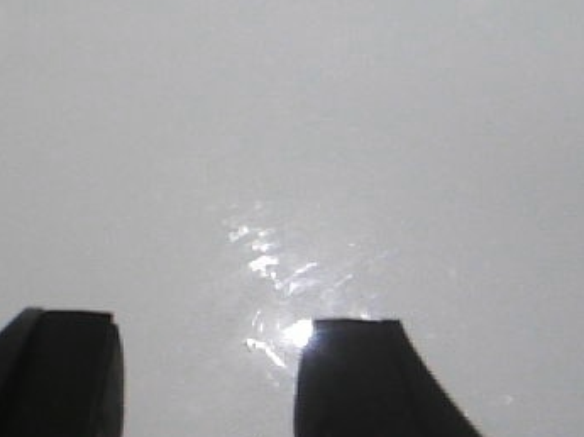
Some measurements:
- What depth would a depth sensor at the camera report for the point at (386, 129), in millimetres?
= 537
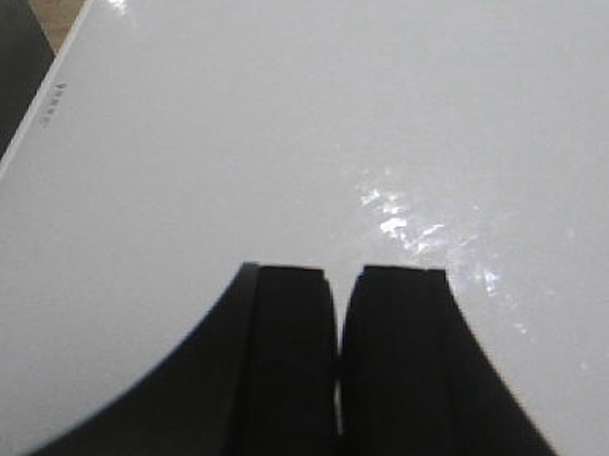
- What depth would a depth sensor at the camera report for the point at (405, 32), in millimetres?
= 574
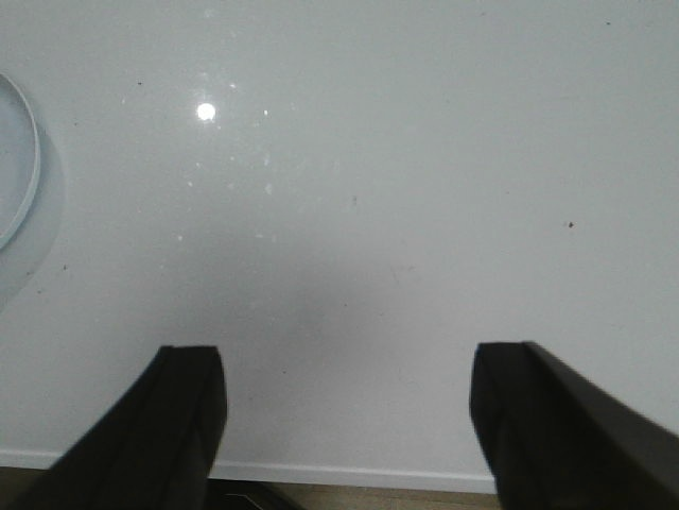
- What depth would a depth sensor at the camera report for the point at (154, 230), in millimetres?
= 359
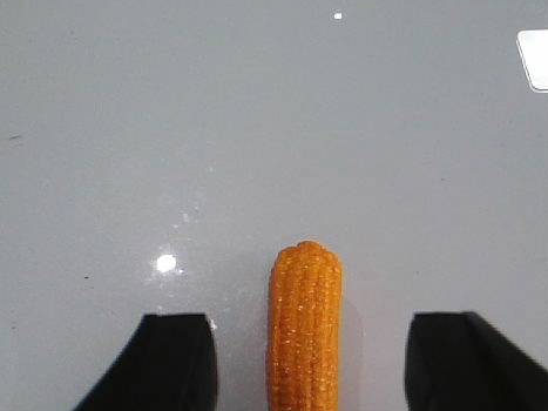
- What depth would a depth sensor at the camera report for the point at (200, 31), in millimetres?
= 559
